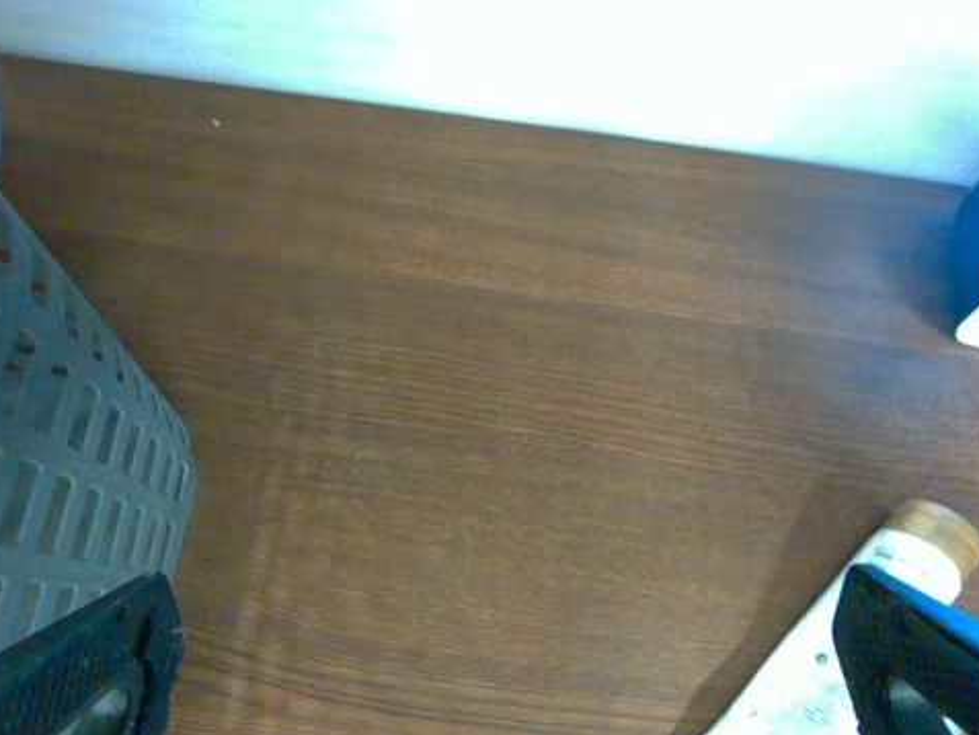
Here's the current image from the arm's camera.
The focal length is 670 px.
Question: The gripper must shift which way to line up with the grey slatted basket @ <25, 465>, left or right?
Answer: left

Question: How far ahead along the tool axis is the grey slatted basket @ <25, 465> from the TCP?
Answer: about 0.114m

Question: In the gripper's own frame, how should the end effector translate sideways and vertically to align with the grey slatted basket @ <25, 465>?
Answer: 0.163m to the left, then 0.053m down

